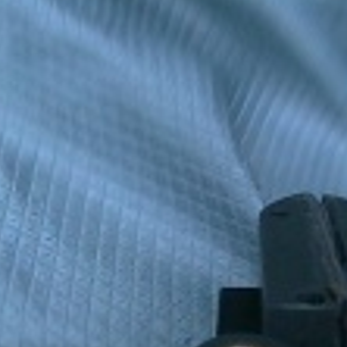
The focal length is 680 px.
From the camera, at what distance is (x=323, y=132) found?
13.2 centimetres

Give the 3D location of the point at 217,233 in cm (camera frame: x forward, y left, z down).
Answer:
(10.6, -0.7, 0.9)

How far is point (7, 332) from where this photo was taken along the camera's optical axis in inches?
3.65

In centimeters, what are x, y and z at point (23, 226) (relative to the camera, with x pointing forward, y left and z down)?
(10.3, 2.2, 0.8)

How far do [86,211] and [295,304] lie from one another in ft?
0.137

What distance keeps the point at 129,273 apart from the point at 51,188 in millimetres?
19

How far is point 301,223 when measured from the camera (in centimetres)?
9.5

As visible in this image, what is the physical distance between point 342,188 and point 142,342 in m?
0.050

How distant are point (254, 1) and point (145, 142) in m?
0.047

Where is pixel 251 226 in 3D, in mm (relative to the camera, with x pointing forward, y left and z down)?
(106, -13, 8)

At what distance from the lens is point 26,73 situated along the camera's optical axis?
125 mm

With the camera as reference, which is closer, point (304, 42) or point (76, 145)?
point (76, 145)

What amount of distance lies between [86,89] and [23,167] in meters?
0.021

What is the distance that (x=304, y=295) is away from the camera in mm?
78

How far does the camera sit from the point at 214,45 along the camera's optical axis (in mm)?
142

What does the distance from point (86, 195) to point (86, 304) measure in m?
0.019

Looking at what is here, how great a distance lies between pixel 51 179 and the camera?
10.9 cm

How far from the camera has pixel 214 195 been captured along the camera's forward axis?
0.110m

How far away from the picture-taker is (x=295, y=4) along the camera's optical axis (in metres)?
0.148
